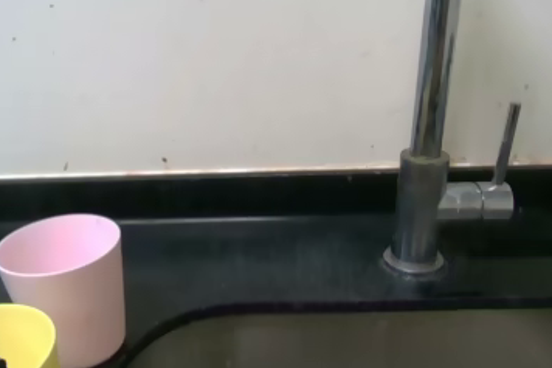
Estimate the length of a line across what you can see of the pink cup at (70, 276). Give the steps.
Physical size ≈ 10.0 cm
Endpoints: (43, 220), (110, 355)
Apparent size = sqrt((110 - 43)^2 + (355 - 220)^2) = 151 px
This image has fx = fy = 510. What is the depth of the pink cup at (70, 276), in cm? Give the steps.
Distance from the camera = focal length * physical size / apparent size = 510 * 10.0 / 151 = 33.8 cm
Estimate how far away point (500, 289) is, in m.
0.379
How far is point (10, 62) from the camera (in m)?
0.461
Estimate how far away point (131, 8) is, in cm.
43.7
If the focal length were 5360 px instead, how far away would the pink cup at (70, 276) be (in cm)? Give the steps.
Distance from the camera = focal length * physical size / apparent size = 5360 * 10.0 / 151 = 355.0 cm
